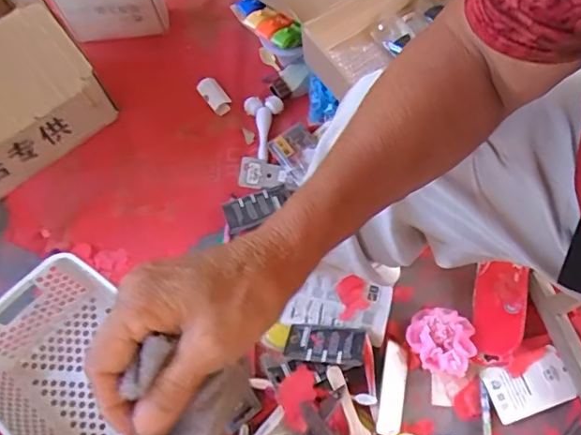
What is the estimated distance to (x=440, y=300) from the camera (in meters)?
0.76

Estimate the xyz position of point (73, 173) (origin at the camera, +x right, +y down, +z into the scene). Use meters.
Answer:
(-0.364, -0.074, 0.942)

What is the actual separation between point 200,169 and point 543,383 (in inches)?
25.54

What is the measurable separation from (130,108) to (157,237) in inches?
10.58

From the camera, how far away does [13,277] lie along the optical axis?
875 mm

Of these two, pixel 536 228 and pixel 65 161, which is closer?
pixel 536 228

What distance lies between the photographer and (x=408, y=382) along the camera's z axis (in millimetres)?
720

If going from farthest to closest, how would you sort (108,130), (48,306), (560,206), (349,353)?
1. (108,130)
2. (48,306)
3. (349,353)
4. (560,206)

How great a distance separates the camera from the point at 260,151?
911 millimetres

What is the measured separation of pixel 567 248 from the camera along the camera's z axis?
15.17 inches

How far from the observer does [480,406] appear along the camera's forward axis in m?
0.69

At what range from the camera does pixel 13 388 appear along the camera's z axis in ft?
2.50

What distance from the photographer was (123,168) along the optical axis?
94.8 centimetres

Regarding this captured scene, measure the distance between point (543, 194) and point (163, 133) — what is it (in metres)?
0.74

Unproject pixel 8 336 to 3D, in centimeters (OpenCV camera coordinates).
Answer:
(-38.4, 16.4, 77.8)

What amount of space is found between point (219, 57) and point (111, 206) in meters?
0.34

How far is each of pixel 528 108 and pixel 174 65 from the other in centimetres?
79.6

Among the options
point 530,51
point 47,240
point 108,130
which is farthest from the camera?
point 108,130

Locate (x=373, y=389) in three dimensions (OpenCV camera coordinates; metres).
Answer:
(0.112, 0.230, 0.689)

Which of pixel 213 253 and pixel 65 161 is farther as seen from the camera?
pixel 65 161

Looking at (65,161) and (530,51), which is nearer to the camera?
(530,51)

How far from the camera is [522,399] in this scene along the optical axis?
2.235 ft

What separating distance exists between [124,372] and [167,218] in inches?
25.94
